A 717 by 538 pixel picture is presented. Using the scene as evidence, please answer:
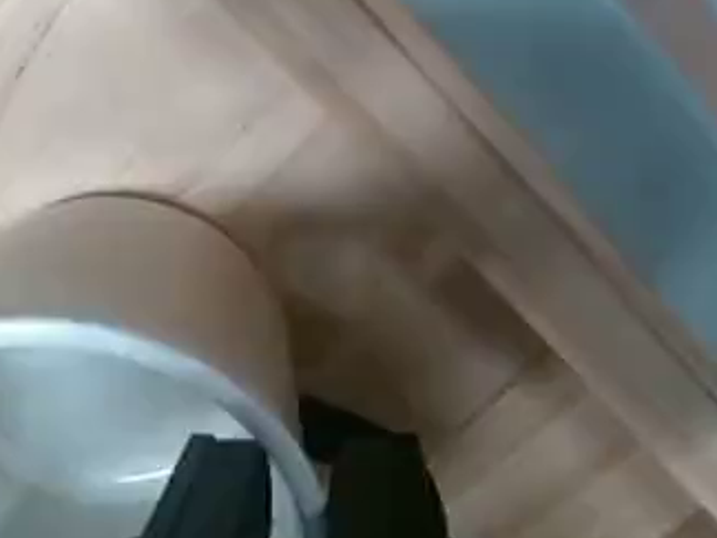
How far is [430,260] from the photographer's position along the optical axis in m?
0.23

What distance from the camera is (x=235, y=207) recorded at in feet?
0.74

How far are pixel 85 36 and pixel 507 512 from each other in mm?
182

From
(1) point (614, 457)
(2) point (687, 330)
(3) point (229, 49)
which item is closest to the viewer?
(2) point (687, 330)

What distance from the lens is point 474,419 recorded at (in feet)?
0.83

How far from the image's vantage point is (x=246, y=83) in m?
0.21

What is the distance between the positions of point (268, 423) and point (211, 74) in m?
0.11

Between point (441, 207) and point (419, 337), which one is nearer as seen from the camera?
point (441, 207)

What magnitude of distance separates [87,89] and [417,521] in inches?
5.61

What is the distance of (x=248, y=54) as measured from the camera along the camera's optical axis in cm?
21.1

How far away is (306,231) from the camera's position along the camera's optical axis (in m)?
0.23

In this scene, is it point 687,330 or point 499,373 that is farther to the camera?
point 499,373

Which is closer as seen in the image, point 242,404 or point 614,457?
point 242,404

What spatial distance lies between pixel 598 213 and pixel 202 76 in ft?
0.48

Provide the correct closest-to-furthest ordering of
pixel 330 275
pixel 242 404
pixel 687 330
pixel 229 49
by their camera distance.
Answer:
pixel 687 330 → pixel 242 404 → pixel 229 49 → pixel 330 275

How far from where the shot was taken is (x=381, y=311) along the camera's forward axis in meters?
0.24

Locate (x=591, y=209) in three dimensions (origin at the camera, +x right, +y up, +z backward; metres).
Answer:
(0.024, 0.006, -0.087)

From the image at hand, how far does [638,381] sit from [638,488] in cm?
13.1

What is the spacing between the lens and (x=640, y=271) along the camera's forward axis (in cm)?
9.0

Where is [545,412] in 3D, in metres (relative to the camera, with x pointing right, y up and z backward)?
(0.055, -0.042, -0.253)

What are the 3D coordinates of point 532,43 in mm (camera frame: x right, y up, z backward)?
(16, 21, -80)

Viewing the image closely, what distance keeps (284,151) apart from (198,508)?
0.387 feet

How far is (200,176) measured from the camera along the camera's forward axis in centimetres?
22.1
